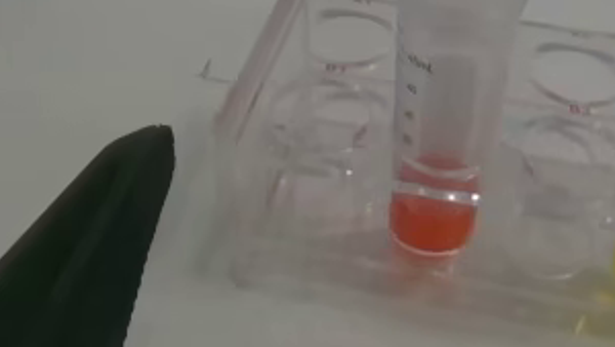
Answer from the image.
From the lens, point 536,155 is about 8.4 inches away.
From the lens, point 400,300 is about 9.2 inches away.
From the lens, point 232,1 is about 14.3 inches away.
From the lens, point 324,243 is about 9.7 inches away.
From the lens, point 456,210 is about 8.1 inches away.
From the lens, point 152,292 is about 9.7 inches away.
